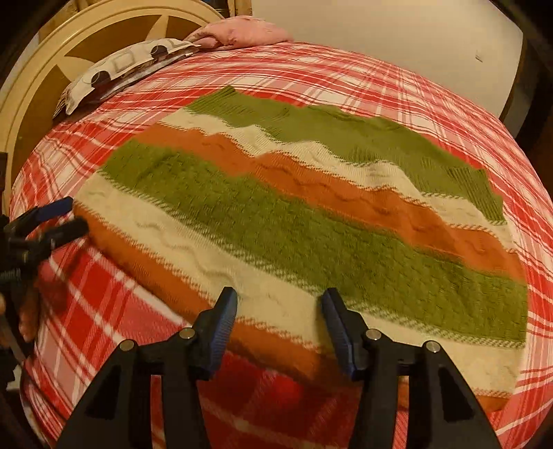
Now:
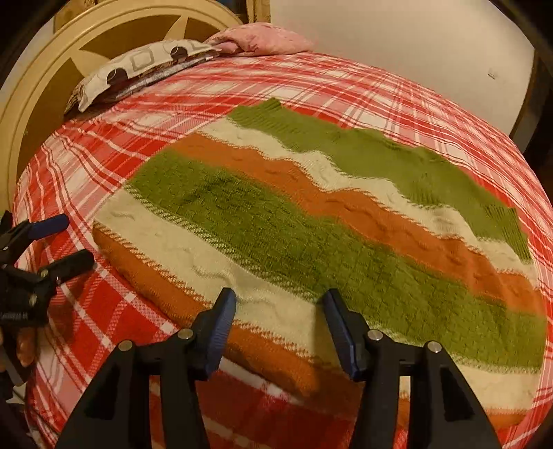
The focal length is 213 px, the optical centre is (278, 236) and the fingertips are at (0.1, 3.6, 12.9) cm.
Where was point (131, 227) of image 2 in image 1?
[102, 201]
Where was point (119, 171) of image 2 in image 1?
[98, 162]
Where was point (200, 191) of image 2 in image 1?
[152, 168]
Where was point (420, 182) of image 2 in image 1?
[366, 145]
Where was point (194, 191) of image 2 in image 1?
[148, 169]
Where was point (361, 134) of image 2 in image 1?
[314, 109]
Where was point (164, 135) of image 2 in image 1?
[137, 129]
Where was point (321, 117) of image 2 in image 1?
[278, 99]
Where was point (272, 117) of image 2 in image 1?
[224, 102]
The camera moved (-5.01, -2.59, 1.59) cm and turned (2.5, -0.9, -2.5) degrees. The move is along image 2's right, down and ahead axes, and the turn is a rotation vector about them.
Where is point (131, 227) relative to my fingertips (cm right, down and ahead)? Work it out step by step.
Same point in image 1: (102, 201)
Lens distortion: too large to triangulate
Estimated depth ~ 13.1 cm
Right of the camera ~ -11.0 cm
Down from the camera ~ -0.7 cm
Offset = (right, down, depth) - fingertips = (-11.0, -0.7, 13.1) - (0.1, 3.6, 12.9) = (-11.1, -4.3, 0.2) cm
Would the fingertips close on that exact spot? no
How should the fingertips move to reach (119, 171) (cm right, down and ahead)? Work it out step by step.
Same point in image 1: (98, 162)
Lens distortion: too large to triangulate
Estimated depth ~ 19.7 cm
Right of the camera ~ -19.5 cm
Down from the camera ~ -8.0 cm
Offset = (right, down, depth) - fingertips = (-19.5, -8.0, 19.7) - (0.1, 3.6, 12.9) = (-19.6, -11.6, 6.8) cm
Would the fingertips close on that exact spot? no
